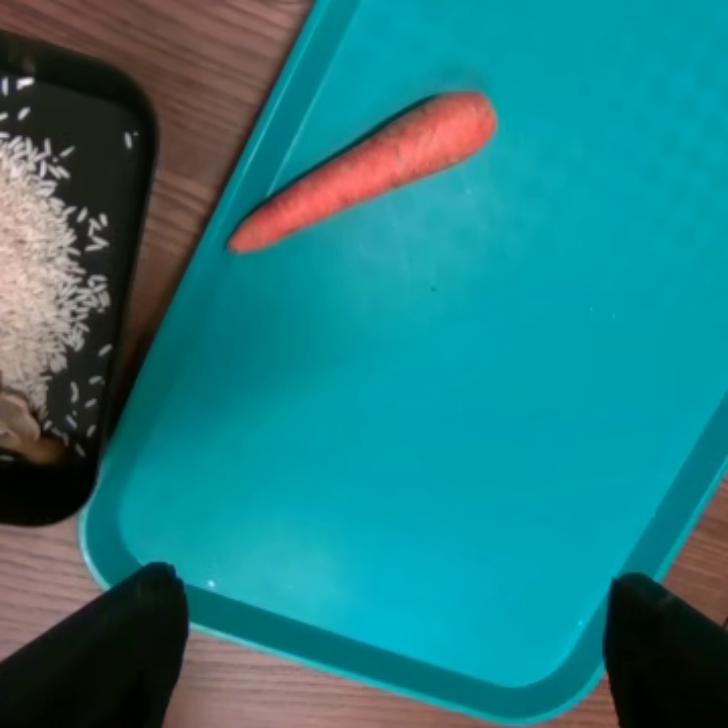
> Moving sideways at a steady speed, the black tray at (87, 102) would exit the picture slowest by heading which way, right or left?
Right.
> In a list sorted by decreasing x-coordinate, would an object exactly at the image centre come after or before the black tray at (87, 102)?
Before.
